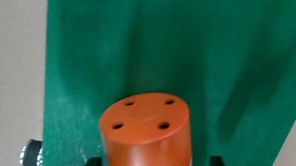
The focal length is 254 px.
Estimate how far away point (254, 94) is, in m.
0.145
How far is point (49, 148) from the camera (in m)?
0.154
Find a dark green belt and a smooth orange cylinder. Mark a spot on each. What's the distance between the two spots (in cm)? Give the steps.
Dark green belt: at (223, 10), depth ~ 12.5 cm
Smooth orange cylinder: at (148, 155), depth ~ 11.4 cm
Offset in the image plane ~ 7.7 cm
Depth offset = 12.5 - 11.4 = 1.1 cm
Straight-line distance = sqrt(offset in the image plane**2 + depth offset**2) = sqrt(7.7**2 + 1.1**2) = 7.8 cm
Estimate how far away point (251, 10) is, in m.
0.126
